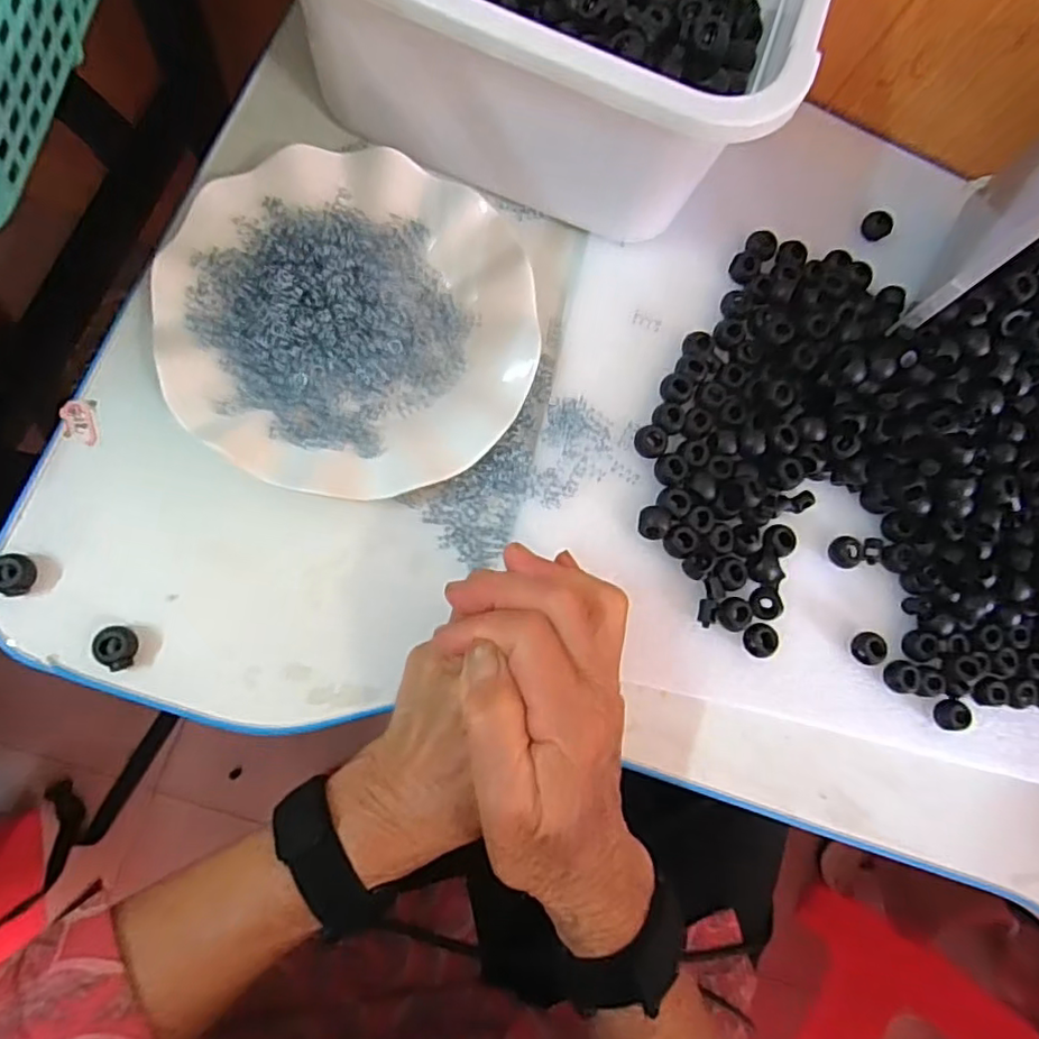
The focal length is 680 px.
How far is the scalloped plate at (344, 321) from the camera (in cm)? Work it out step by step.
Edges: (151, 321), (539, 321)
Physical size ~ 19.5 cm
Apparent size = 539 - 151 = 388 px
Distance from the camera = focal length * physical size / apparent size = 680 * 19.5 / 388 = 34.2 cm
